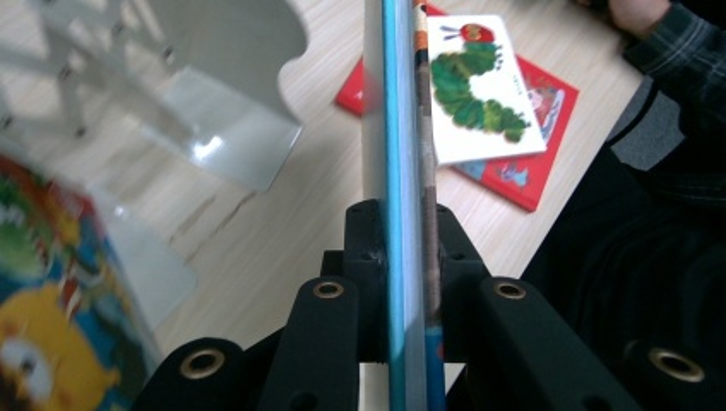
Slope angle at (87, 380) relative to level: 82 deg
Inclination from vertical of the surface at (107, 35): 3 deg
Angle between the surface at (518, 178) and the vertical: 89 deg
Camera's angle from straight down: 17 deg
